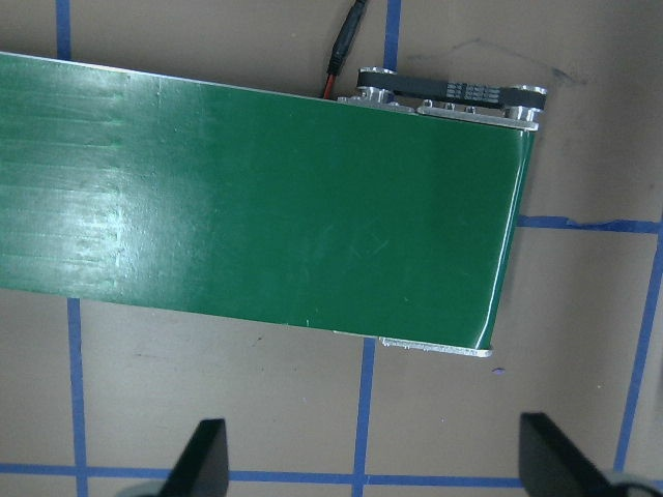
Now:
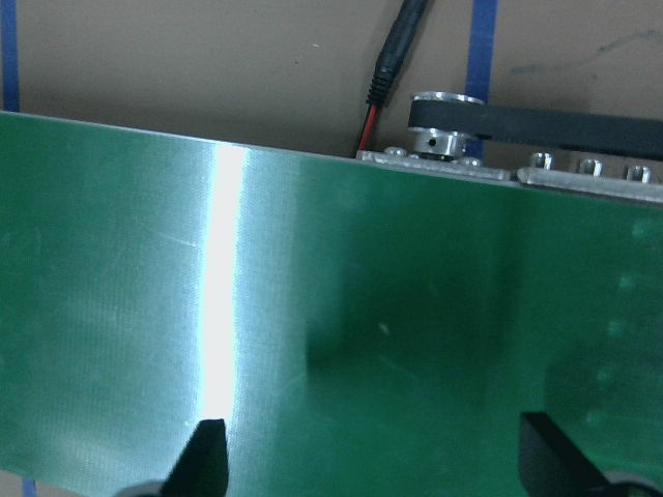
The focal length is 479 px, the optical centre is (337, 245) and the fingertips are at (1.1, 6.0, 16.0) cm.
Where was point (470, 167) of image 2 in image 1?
[395, 105]
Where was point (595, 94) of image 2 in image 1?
[451, 71]
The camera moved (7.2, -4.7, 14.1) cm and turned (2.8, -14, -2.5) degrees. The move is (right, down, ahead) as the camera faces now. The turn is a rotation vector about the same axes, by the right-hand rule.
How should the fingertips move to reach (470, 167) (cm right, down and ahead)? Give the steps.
Match in image 1: (395, 105)
Lens distortion: small
Without the rotation = (395, 105) rotated by (-2.8, 14, 2.5) degrees = (524, 128)
Parallax in x = 524 - 470 = 54 px
Pixels from centre = 524 - 337 = 187 px
Depth = (focal length · move right - pixels from centre · move ahead) / parallax = (479 · 7.2 - 187 · 14.1) / 54 = (3448.8 - 2636.7) / 54 = 812.1 / 54 = 15.0 cm
Right of the camera = (x - centre x) · depth / focal length = (470 - 337) · 15.0 / 479 = 4.2 cm
Down from the camera = (y - centre y) · depth / focal length = (167 - 245) · 15.0 / 479 = -2.4 cm
From the fingertips = (right, down, depth) - fingertips = (4.2, -2.4, 15.0) - (1.1, 6.0, 16.0) = (3.1, -8.4, -1.0) cm
Between the fingers? no
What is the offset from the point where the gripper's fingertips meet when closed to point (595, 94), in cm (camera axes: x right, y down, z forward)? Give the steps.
Match in image 1: (451, 71)
Lens distortion: small
Without the rotation = (451, 71) rotated by (-2.8, 14, 2.5) degrees = (590, 90)
Parallax in x = 590 - 595 = -5 px, too small to triangulate
Depth by eye ≈ 20.1 cm
Right of the camera = (x - centre x) · depth / focal length = (595 - 337) · 20.1 / 479 = 10.8 cm
Down from the camera = (y - centre y) · depth / focal length = (94 - 245) · 20.1 / 479 = -6.3 cm
From the fingertips = (right, down, depth) - fingertips = (10.8, -6.3, 20.1) - (1.1, 6.0, 16.0) = (9.7, -12.3, 4.1) cm
Between the fingers? no
